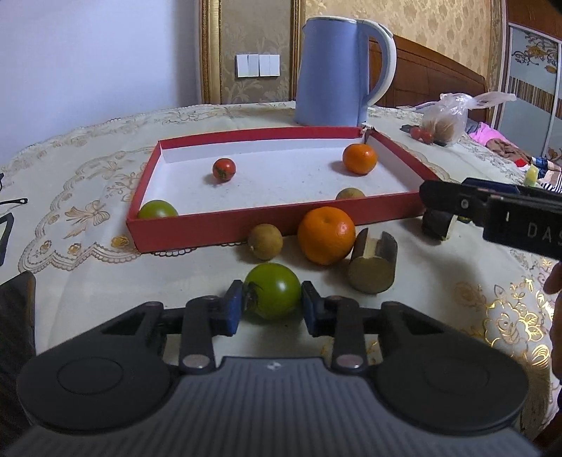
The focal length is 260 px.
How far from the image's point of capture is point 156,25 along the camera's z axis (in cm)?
67.5

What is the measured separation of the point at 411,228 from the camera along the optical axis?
0.760ft

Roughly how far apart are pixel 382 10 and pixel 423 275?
142.3cm

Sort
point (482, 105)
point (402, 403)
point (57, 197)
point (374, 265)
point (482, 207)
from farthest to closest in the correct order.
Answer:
1. point (482, 105)
2. point (57, 197)
3. point (374, 265)
4. point (482, 207)
5. point (402, 403)

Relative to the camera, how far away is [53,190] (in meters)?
0.29

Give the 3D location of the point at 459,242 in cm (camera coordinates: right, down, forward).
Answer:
(18.7, 2.1, 21.4)

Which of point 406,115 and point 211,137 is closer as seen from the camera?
point 211,137

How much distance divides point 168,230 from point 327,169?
0.700ft

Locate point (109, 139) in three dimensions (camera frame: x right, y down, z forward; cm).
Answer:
(-34.0, -17.2, 44.9)

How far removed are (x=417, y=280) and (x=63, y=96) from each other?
111.3 cm

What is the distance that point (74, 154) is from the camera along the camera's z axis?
39.3 centimetres

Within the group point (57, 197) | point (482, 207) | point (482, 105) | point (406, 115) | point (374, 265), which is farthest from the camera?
point (406, 115)

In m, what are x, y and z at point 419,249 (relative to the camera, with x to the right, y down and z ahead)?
(0.131, 0.024, 0.207)

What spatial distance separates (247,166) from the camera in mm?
321

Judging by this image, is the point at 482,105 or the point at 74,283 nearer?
the point at 74,283

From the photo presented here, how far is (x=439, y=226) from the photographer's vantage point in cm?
20.7

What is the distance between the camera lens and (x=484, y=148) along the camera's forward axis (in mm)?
524

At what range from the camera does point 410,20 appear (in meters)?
1.01

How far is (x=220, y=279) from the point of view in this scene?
0.18m

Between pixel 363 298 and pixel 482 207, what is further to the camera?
pixel 363 298

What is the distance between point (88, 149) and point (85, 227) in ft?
0.96

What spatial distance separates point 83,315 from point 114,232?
95 mm

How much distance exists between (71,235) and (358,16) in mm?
1357
